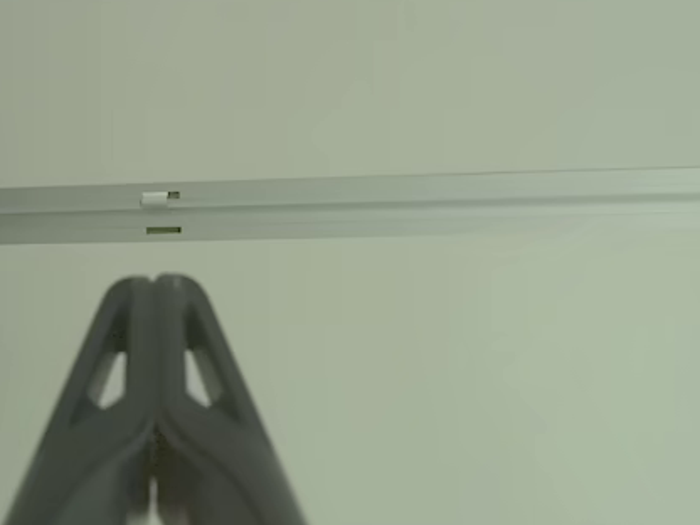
[request] Where along the depth axis is the surface at (x=451, y=323), counting from the camera?
(A) 17.6 centimeters
(B) 37.2 centimeters
(C) 78.3 centimeters
(D) 165.1 centimeters
[reply] C
[request] Give the depth of the surface at (x=332, y=21) relative to the camera.
(A) 94.5 centimeters
(B) 62.2 centimeters
[reply] B
[request] Is the surface at (x=561, y=396) less than 200 centimeters away from where the picture was taken?
(A) Yes
(B) No
[reply] A
[request] Now find how far the surface at (x=534, y=443) is from the surface at (x=332, y=21).
(A) 92.3 centimeters
(B) 177.9 centimeters
(C) 47.9 centimeters
(D) 24.8 centimeters
[reply] C
[request] From the camera, how far is the surface at (x=387, y=96)?
(A) 195.2 centimeters
(B) 65.9 centimeters
(C) 113.4 centimeters
[reply] B
[request] Along the viewing direction, how far away is the surface at (x=443, y=259)?
(A) 37.5 centimeters
(B) 74.5 centimeters
[reply] B
[request] Depth to the surface at (x=534, y=443), please.
(A) 88.1 centimeters
(B) 174.8 centimeters
[reply] A
